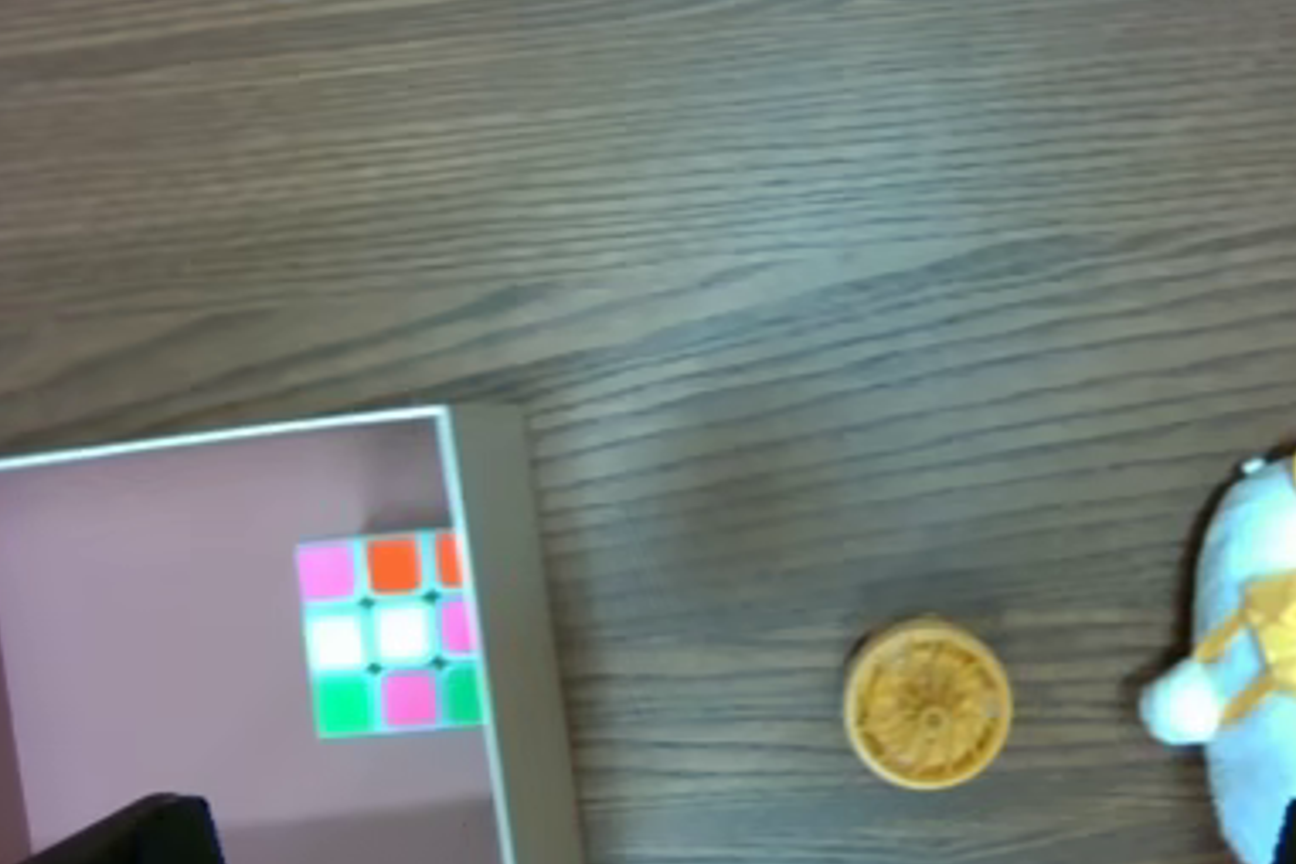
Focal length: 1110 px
If you cropped inward from the left edge of this photo, which would be cut off first, the colour-tiled puzzle cube near (382,583) or the yellow disc?
A: the colour-tiled puzzle cube B: the yellow disc
Answer: A
Viewing this photo upside down, on which side of the yellow disc does the colour-tiled puzzle cube near (382,583) appear: left or right?
A: left B: right
Answer: B
